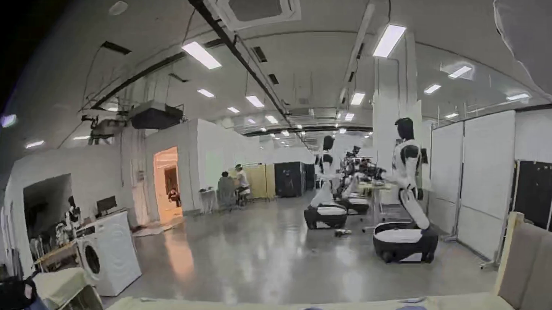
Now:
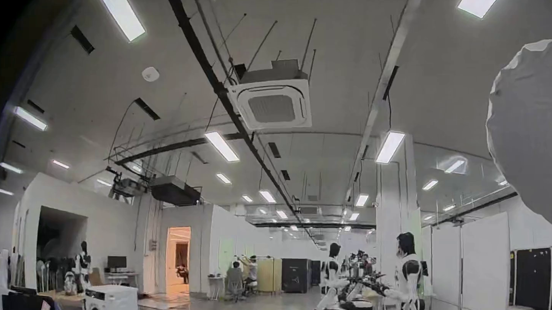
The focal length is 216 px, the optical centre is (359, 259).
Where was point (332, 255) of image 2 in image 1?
[326, 148]
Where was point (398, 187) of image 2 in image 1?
[397, 85]
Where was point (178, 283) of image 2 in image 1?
[172, 208]
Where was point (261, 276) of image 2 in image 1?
[254, 183]
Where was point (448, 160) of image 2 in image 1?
[453, 65]
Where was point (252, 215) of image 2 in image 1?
[240, 126]
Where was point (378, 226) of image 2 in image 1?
[375, 126]
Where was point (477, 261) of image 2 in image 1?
[479, 158]
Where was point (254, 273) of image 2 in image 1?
[245, 181]
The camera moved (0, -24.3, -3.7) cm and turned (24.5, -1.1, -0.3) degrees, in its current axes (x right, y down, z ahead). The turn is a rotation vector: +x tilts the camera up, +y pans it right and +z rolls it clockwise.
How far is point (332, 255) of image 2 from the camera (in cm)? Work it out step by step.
Match in image 1: (326, 148)
Lens distortion: too large to triangulate
Depth ≈ 370.4 cm
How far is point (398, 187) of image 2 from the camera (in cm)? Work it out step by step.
Match in image 1: (397, 85)
Lens distortion: too large to triangulate
Depth ≈ 587.5 cm
